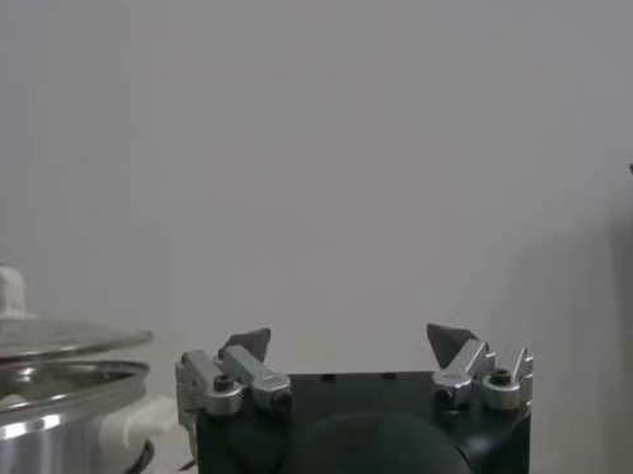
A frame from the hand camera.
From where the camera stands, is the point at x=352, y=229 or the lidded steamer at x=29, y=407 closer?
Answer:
the lidded steamer at x=29, y=407
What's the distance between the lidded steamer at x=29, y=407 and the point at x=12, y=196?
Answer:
56.0 cm
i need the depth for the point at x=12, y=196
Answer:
70.4 cm
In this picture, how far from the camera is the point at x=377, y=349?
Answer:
65.9 cm
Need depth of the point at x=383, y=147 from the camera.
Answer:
69.1 cm
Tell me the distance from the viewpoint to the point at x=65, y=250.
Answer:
69.1 cm
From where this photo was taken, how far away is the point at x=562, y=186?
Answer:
69.3 cm
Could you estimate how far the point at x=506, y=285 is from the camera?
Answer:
67.4 cm
